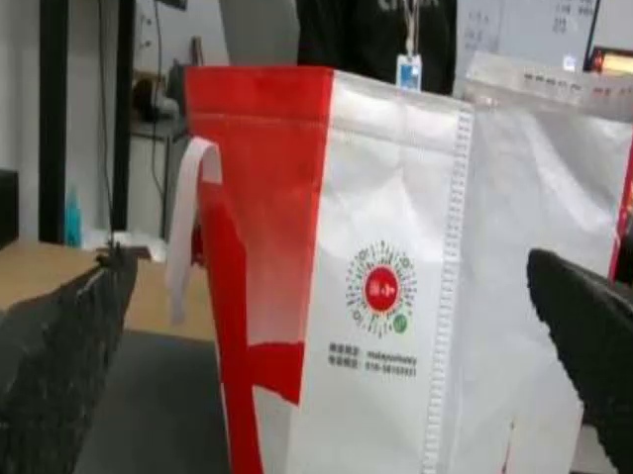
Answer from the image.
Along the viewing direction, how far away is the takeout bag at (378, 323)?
30.4 cm
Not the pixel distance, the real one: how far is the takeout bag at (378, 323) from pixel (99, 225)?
132.9 cm
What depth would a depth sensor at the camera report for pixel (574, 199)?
30.5 cm
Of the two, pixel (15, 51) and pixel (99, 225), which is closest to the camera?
pixel (15, 51)
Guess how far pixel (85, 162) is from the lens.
125.8 cm
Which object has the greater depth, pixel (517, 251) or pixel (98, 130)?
pixel (98, 130)
